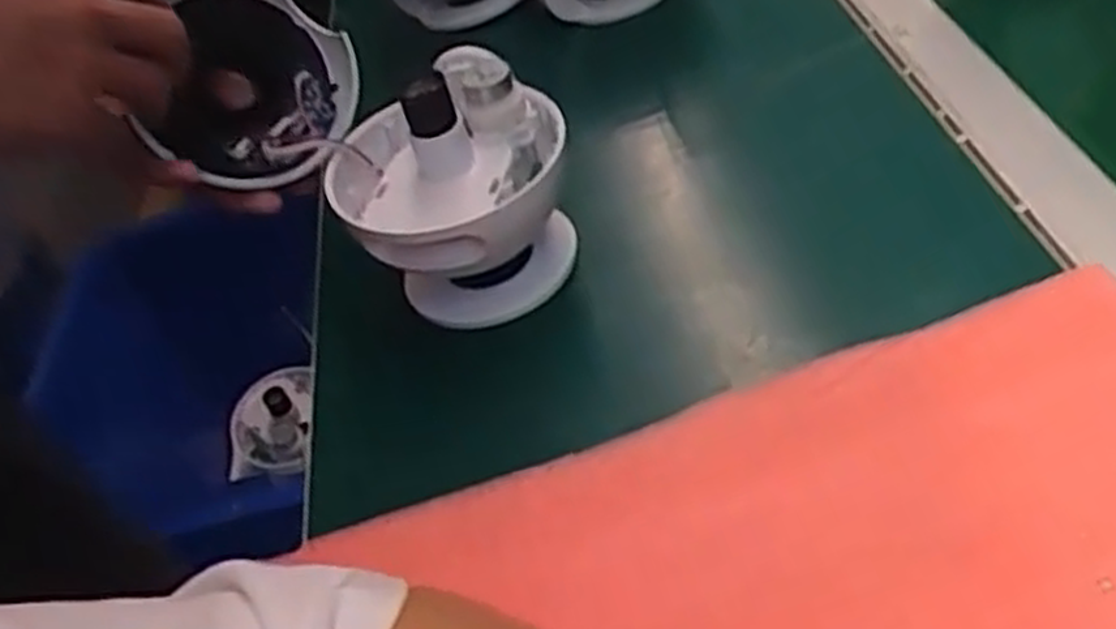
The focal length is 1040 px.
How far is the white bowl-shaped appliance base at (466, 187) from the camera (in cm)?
52.0
